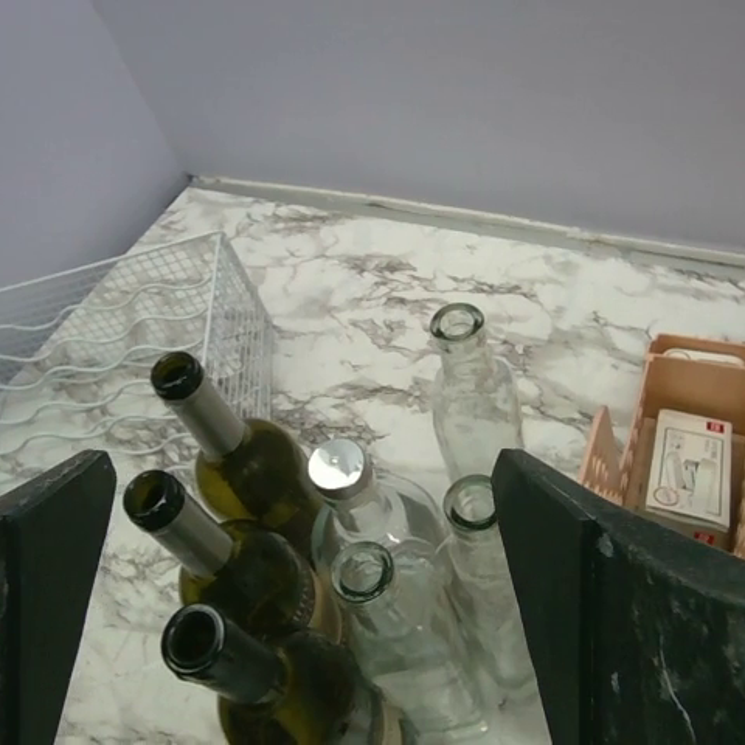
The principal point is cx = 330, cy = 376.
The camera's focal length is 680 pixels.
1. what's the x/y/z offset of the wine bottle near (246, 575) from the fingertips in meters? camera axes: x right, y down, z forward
(-0.042, 0.092, 0.227)
